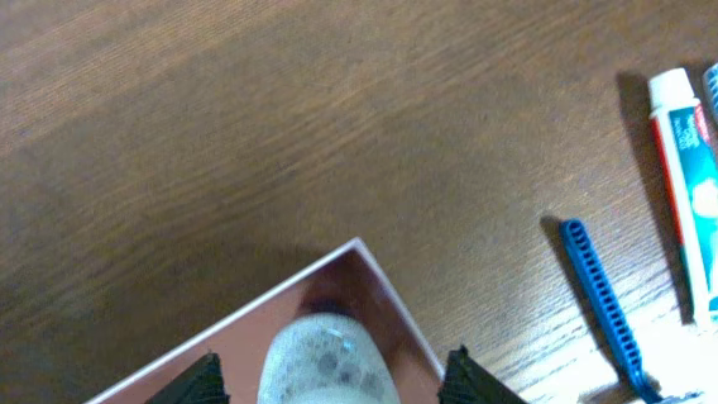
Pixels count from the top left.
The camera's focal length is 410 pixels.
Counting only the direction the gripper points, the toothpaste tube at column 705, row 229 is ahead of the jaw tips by one hundred thirty-two millimetres.
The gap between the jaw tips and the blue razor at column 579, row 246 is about one hundred ninety-three millimetres.
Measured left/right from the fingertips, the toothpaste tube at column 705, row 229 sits two hundred five millimetres to the right.
